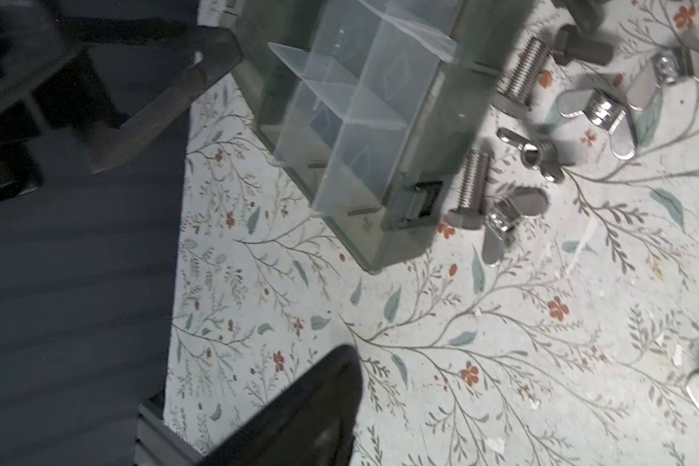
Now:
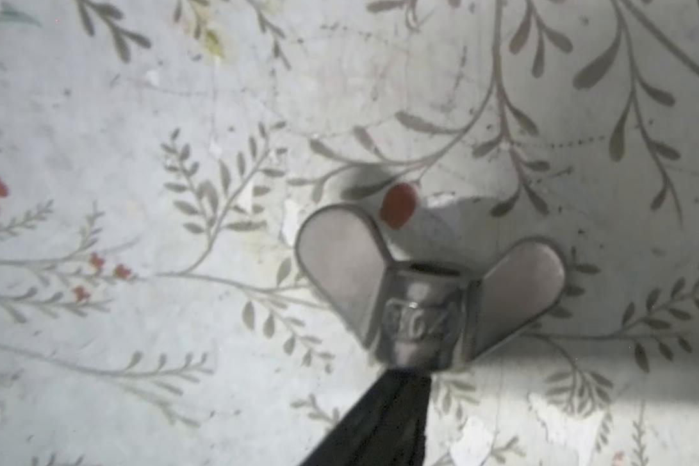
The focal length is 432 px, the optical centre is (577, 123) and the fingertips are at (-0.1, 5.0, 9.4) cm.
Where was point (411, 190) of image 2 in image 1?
out of view
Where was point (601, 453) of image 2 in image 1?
out of view
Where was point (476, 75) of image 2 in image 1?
out of view
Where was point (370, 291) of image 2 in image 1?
out of view
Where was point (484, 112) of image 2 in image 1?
out of view
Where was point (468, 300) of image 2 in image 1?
out of view
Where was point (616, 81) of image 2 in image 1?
out of view
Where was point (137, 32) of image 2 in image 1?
[631, 264]
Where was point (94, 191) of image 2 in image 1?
[600, 320]
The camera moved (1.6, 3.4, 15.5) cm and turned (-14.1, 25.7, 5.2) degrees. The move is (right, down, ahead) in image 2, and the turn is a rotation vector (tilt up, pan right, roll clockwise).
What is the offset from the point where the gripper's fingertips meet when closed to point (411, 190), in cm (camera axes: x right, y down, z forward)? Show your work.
Same point in image 1: out of view, so can't triangulate
Depth ≈ 9.7 cm
Right of the camera = (x - centre x) · depth / focal length = (411 - 577) · 9.7 / 432 = -3.7 cm
Down from the camera = (y - centre y) · depth / focal length = (190 - 123) · 9.7 / 432 = 1.5 cm
Offset = (right, down, depth) - fingertips = (-3.7, 1.5, 9.7) - (-0.1, 5.0, 9.4) = (-3.6, -3.5, 0.3) cm
Is that point where the fingertips would close? no
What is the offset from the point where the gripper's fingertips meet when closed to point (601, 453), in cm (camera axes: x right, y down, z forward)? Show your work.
Same point in image 1: out of view, so can't triangulate
Depth ≈ 10.6 cm
Right of the camera ≈ 0.6 cm
Down from the camera ≈ 7.6 cm
Offset = (right, down, depth) - fingertips = (0.6, 7.6, 10.6) - (-0.1, 5.0, 9.4) = (0.7, 2.6, 1.2) cm
Is that point where the fingertips would close? no
